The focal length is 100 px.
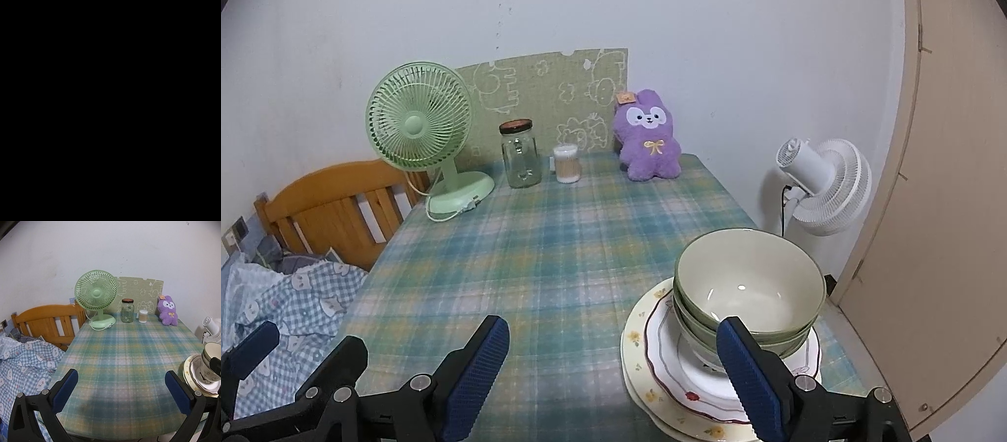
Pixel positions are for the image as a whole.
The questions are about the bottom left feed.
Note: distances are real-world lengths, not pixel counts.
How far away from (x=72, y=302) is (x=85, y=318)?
0.553 ft

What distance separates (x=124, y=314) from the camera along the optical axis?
24.72 inches

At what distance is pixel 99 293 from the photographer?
467 millimetres

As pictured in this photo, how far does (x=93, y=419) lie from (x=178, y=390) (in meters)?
0.23

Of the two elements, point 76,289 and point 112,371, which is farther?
point 76,289

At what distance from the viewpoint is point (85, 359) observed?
0.38 meters

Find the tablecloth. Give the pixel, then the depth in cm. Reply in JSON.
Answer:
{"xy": [93, 401], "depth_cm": 23.8}

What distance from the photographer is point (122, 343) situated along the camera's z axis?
1.544ft

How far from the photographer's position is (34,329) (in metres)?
0.86

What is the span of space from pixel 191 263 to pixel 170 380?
89.9cm

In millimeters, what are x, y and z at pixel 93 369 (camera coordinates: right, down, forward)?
(-60, 131, 340)

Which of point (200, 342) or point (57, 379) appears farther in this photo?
point (200, 342)

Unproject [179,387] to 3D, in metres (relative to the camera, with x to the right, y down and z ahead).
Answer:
(0.058, 0.047, 0.065)

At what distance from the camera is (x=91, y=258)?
581 millimetres

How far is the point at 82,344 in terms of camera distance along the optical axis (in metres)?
0.47

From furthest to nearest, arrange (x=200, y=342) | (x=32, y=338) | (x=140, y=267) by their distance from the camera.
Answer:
1. (x=32, y=338)
2. (x=140, y=267)
3. (x=200, y=342)

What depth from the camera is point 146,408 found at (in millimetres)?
207

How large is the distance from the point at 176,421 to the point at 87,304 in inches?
22.73
